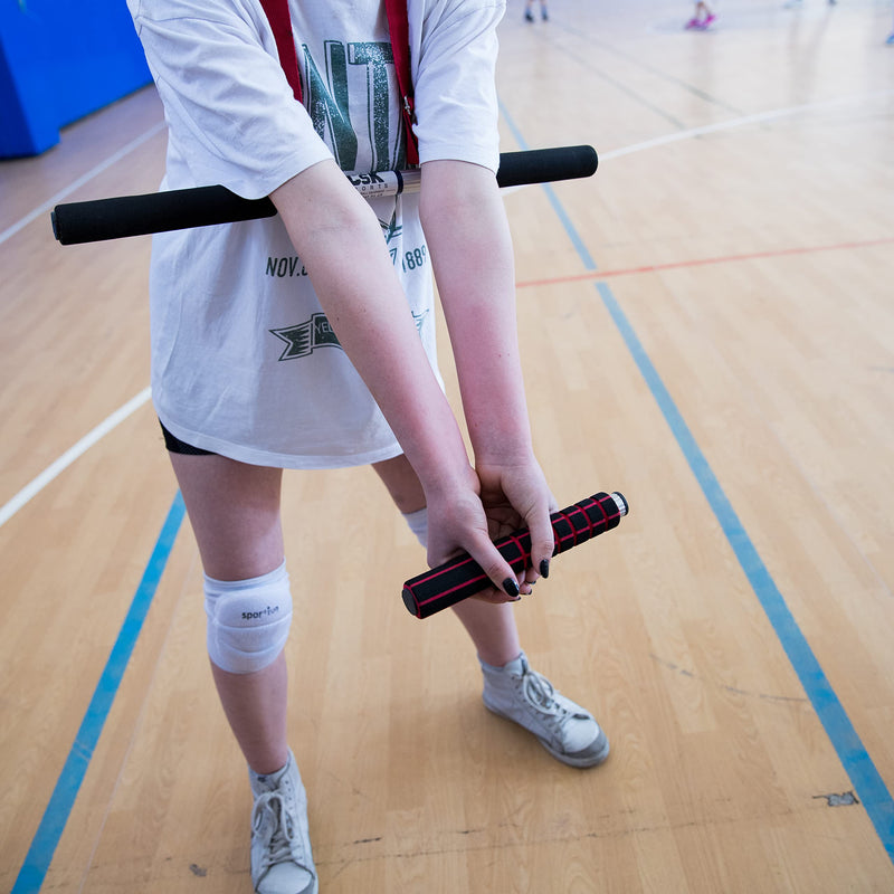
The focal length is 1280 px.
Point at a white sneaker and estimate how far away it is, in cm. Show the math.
Location: (544, 713)
Edge pixels: (481, 663), (605, 759)
Apparent span = sqrt((605 - 481)^2 + (759 - 663)^2) = 157 px
Physical span: about 22.0 cm
Distance from the camera = focal length * physical span / apparent span = 1280 * 22.0 / 157 = 179.4 cm
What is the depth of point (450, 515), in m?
1.188
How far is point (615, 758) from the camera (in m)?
1.776
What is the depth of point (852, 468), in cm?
234.8
